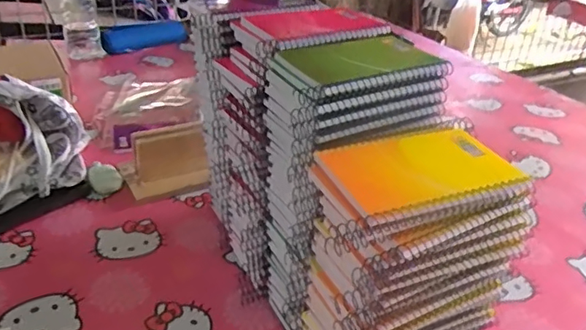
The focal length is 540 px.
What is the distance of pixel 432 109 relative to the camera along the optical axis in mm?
476

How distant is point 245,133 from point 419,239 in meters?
0.224

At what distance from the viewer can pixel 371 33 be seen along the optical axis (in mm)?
541

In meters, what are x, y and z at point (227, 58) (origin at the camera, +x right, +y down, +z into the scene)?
(-0.067, -0.109, 0.549)

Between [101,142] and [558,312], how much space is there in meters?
0.726

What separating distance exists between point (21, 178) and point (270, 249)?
14.72 inches

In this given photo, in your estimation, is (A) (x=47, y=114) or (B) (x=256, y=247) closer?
(B) (x=256, y=247)

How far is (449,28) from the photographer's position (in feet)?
6.287

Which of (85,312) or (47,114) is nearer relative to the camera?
(85,312)

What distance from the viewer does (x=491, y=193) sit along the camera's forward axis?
14.66 inches

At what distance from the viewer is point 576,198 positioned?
2.779 ft

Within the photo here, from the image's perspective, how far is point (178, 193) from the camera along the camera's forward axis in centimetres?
77.2

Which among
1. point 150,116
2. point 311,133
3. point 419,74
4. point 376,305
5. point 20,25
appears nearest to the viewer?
point 376,305

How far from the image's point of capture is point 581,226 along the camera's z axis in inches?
30.79

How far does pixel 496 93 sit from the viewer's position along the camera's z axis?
1.185 m

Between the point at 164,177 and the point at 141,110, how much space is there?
25.2 cm

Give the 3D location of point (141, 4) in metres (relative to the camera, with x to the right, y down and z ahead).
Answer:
(-0.449, -0.477, 1.589)

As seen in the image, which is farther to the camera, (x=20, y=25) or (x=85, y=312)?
(x=20, y=25)

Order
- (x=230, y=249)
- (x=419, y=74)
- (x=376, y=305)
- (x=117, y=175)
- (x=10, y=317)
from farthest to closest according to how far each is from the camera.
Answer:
(x=117, y=175) → (x=230, y=249) → (x=10, y=317) → (x=419, y=74) → (x=376, y=305)

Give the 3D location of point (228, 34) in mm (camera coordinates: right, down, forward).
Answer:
(-67, -137, 563)

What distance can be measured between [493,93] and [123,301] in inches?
35.73

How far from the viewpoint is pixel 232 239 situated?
66.2cm

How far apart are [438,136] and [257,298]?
0.294 meters
